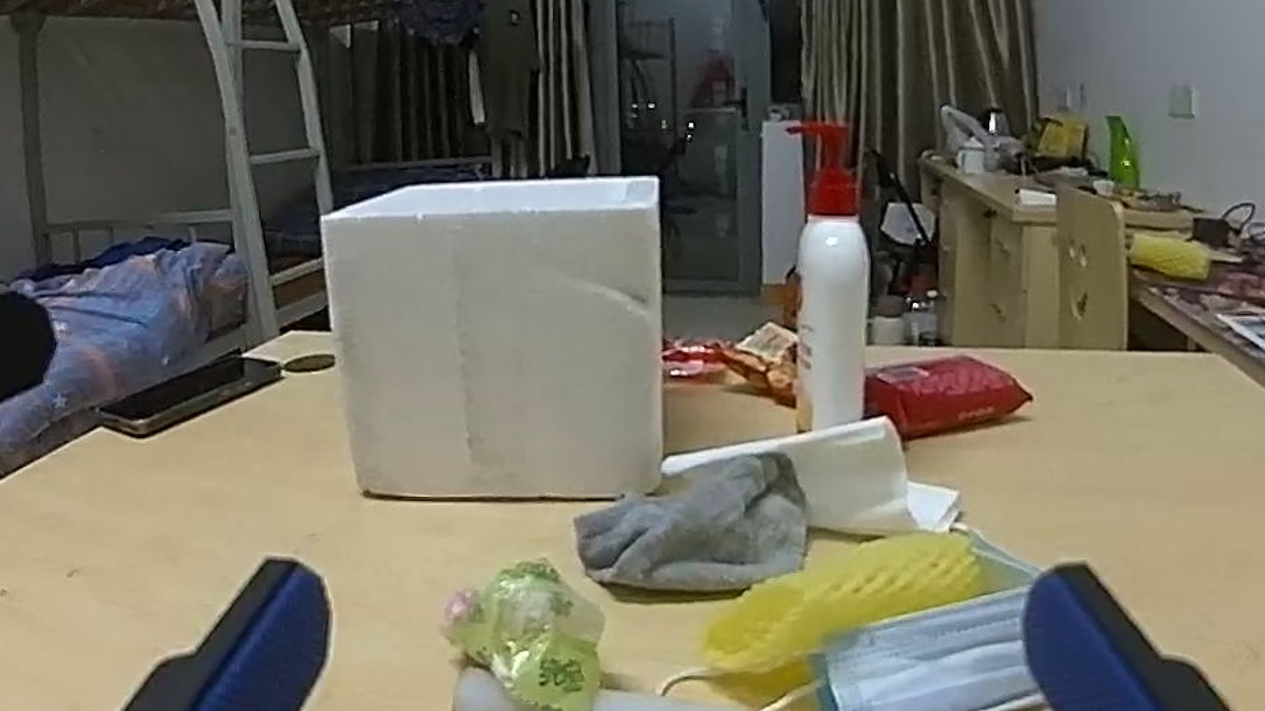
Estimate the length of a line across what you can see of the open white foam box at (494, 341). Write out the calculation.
Actual size: about 17.4 cm
Opposite edges: (336, 347), (662, 336)
Apparent size = sqrt((662 - 336)^2 + (347 - 336)^2) = 326 px
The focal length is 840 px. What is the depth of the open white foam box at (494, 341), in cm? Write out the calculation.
Distance = focal length * actual size / apparent size = 840 * 17.4 / 326 = 44.8 cm
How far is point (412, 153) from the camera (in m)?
4.018
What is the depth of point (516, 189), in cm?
55.6
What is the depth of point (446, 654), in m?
0.312
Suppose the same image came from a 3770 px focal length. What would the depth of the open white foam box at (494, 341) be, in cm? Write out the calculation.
Distance = focal length * actual size / apparent size = 3770 * 17.4 / 326 = 201.2 cm
